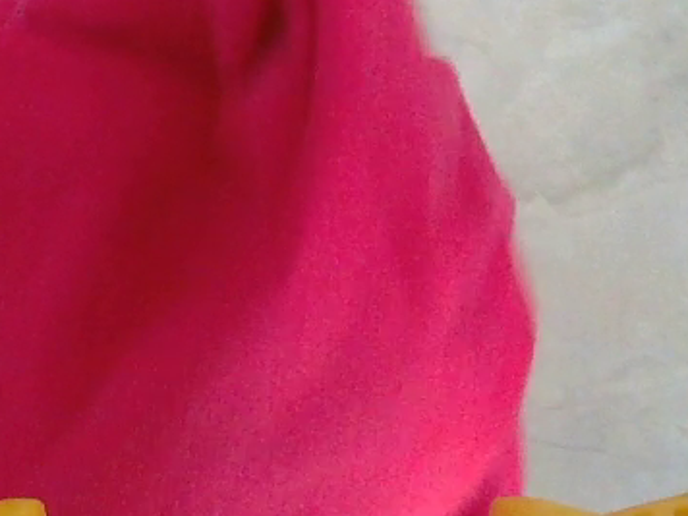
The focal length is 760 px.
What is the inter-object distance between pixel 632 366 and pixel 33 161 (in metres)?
0.355

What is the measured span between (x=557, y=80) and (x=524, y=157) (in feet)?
0.133

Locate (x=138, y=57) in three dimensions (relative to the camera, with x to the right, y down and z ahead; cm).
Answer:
(-4.7, -4.6, 16.8)

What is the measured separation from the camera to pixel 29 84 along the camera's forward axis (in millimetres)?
166

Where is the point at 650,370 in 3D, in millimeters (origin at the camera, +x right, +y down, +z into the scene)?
(168, 62, 440)

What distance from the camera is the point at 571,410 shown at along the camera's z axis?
402 mm

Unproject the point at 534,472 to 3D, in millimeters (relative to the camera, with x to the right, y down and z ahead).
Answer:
(94, 107, 392)

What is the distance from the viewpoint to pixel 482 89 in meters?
0.336

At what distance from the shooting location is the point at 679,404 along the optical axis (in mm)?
462

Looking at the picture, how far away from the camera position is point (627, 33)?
389 millimetres

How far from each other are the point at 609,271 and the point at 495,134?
11.1 cm

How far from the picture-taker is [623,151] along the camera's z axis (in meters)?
0.400

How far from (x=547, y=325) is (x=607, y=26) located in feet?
0.485

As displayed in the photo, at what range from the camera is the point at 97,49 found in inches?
6.63

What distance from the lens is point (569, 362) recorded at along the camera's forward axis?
1.299 feet

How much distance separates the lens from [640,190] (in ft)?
1.351

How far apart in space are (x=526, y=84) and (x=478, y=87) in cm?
3.1
